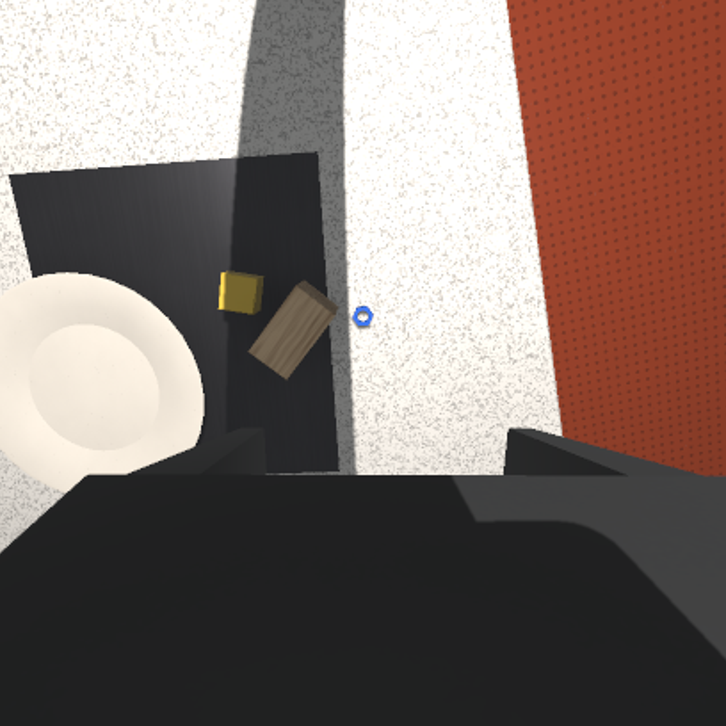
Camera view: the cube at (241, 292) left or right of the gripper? left
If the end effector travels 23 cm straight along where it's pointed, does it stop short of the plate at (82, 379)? yes
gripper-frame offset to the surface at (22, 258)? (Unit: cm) left by 30.2 cm, up by 4.0 cm, forward by 31.4 cm
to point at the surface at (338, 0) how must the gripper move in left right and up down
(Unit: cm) left by 1.9 cm, up by 23.0 cm
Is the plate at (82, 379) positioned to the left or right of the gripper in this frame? left
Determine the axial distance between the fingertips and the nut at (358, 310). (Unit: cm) 29.8 cm
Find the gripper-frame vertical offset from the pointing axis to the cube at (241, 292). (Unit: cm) up by 1.4 cm
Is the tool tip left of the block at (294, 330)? no
